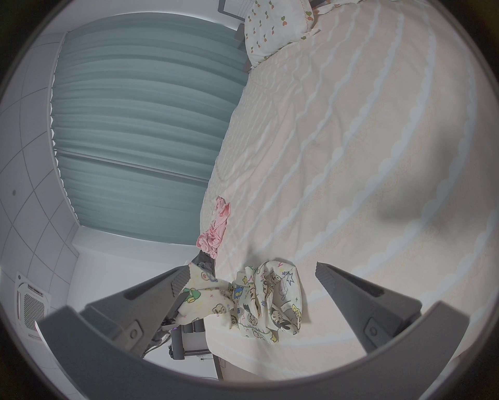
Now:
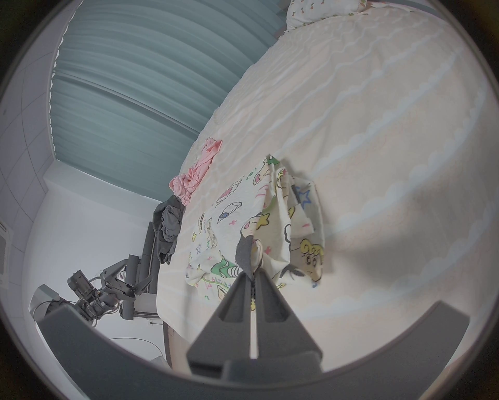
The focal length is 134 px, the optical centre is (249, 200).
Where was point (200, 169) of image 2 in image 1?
[219, 229]
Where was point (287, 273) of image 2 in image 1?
[281, 327]
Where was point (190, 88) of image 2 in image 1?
[187, 143]
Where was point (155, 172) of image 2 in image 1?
[177, 221]
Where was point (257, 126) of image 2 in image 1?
[254, 203]
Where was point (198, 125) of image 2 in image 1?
[204, 174]
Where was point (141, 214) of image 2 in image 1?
[173, 260]
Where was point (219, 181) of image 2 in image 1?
[237, 246]
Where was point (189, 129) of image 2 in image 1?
[197, 179]
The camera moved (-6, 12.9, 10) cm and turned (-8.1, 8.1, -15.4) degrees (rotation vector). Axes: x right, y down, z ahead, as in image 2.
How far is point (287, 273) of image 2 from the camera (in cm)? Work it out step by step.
Match in image 1: (281, 327)
Lens distortion: too large to triangulate
Depth ≈ 10.2 cm
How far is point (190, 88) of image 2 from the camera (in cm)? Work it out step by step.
Match in image 1: (187, 143)
Lens distortion: too large to triangulate
Depth ≈ 102.3 cm
